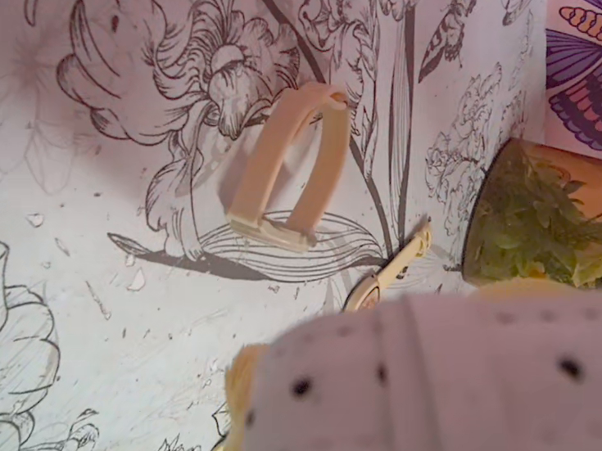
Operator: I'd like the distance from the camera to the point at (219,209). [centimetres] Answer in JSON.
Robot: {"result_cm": 21.3}
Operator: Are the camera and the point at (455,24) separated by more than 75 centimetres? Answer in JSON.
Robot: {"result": false}
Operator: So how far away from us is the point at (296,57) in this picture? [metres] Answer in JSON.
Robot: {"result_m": 0.216}
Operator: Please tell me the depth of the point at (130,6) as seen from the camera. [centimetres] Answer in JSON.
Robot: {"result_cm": 14.7}
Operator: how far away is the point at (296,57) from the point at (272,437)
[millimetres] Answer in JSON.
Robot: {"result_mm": 169}
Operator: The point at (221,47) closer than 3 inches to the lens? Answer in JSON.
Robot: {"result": false}
